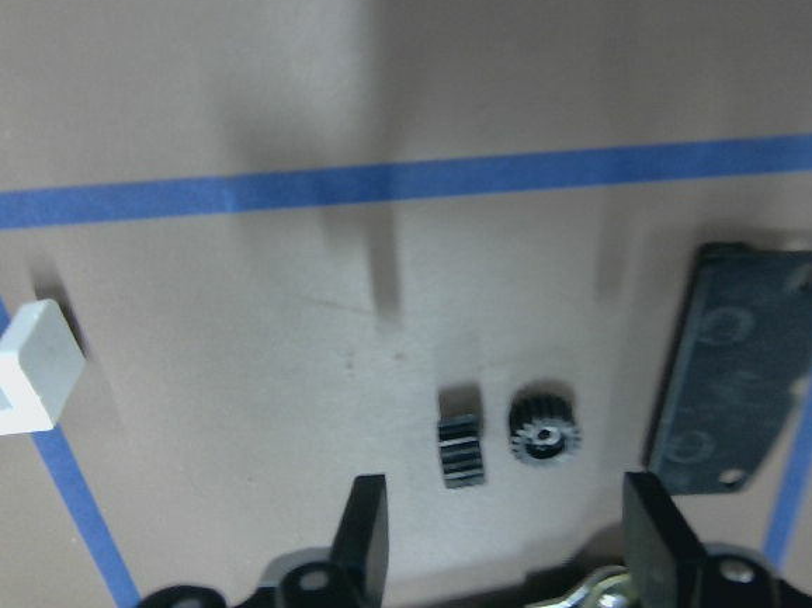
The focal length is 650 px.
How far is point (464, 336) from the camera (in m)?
0.190
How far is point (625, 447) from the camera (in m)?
0.216
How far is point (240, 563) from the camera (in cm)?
23.3
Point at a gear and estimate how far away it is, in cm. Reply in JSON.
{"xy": [544, 435], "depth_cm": 20.4}
